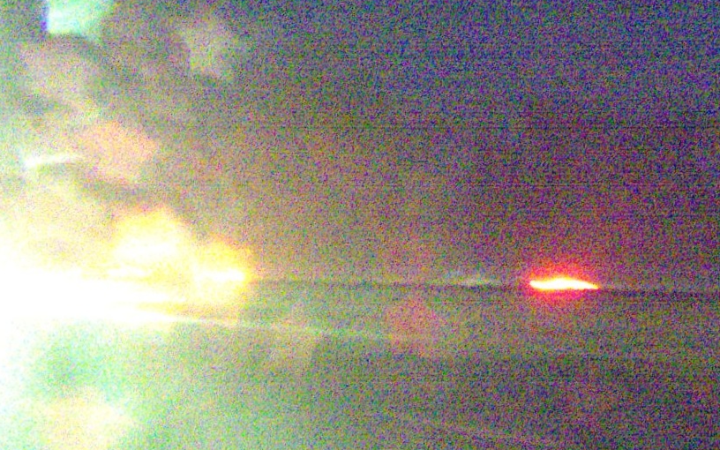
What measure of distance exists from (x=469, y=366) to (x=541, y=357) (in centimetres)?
127

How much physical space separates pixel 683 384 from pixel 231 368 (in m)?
5.80

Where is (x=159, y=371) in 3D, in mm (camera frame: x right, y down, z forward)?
(-2561, 1848, 11794)

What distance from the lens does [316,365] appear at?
11765 mm

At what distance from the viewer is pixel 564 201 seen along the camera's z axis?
7811 centimetres

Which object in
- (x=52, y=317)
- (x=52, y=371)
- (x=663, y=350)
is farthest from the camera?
(x=52, y=317)

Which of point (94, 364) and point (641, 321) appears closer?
point (641, 321)

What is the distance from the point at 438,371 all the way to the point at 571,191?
61.9 meters

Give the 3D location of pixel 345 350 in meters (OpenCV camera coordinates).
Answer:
(-0.20, 1.85, 13.44)

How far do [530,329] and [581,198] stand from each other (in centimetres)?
5987

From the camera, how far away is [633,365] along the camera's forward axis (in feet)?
35.7

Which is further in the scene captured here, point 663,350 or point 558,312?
point 558,312

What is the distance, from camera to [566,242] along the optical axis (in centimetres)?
7084

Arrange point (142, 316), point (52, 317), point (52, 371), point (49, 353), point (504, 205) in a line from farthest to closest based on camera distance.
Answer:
point (504, 205), point (52, 317), point (142, 316), point (49, 353), point (52, 371)

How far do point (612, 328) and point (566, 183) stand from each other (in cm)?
6093

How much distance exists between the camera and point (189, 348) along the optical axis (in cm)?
1437

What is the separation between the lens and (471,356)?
1245 cm

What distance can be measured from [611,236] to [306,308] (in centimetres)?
6091

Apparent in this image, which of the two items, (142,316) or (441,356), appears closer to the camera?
(441,356)

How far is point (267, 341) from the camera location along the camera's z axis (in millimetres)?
15375

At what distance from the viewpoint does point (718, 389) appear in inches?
385

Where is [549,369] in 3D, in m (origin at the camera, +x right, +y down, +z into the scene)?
(2.35, 1.75, 10.70)

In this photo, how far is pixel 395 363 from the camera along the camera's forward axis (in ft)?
38.7
